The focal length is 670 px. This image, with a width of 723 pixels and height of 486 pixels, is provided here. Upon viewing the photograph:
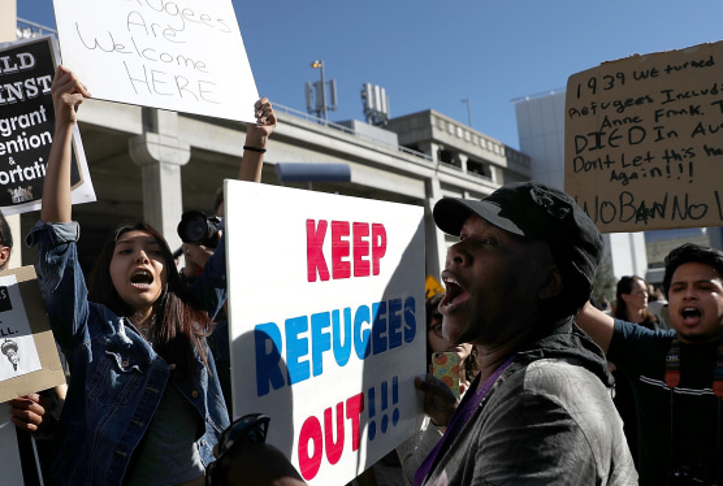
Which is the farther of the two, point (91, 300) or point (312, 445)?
point (91, 300)

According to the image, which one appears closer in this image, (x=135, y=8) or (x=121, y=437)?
(x=121, y=437)

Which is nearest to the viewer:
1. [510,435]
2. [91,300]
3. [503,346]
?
[510,435]

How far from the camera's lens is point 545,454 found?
1.07m

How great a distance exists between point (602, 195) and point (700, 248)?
0.63 meters

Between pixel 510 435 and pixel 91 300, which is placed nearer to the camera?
pixel 510 435

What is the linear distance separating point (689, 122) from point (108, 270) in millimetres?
2540

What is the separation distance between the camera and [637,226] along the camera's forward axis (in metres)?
3.02

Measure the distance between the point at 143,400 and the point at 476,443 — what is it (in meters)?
1.35

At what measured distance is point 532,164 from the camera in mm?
50031

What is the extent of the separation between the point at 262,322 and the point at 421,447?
1.72 metres

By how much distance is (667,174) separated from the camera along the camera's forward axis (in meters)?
3.01

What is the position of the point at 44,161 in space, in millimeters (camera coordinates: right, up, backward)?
(-1541, 394, -3245)

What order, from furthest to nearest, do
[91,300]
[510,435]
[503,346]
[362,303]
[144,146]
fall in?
[144,146] > [91,300] > [362,303] > [503,346] > [510,435]

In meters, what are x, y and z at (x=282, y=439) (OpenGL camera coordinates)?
(-0.18, -0.46, -1.53)

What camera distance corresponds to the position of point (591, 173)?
3.16 metres

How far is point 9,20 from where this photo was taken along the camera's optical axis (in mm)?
13372

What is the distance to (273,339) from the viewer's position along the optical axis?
1.54m

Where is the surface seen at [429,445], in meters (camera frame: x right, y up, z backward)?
(0.31, -0.91, -2.97)

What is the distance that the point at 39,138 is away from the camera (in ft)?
10.7

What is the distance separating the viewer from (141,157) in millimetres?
15935

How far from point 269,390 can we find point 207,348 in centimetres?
100

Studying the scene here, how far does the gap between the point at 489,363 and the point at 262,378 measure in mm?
501
